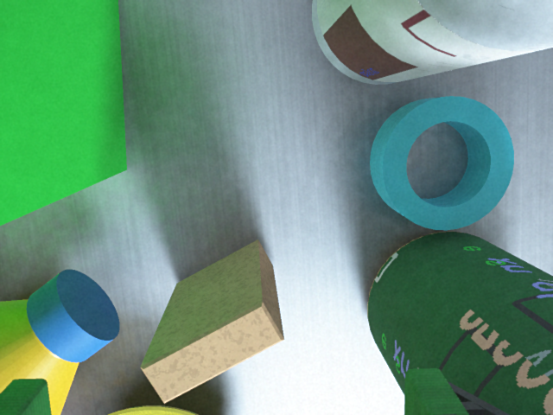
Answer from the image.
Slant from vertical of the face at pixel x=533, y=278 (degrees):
0
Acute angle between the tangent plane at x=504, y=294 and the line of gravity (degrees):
0
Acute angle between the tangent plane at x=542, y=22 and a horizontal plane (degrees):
67
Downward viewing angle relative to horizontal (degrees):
79
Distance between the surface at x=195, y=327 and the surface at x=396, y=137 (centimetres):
9.7
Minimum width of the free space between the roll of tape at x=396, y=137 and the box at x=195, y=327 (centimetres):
5.3
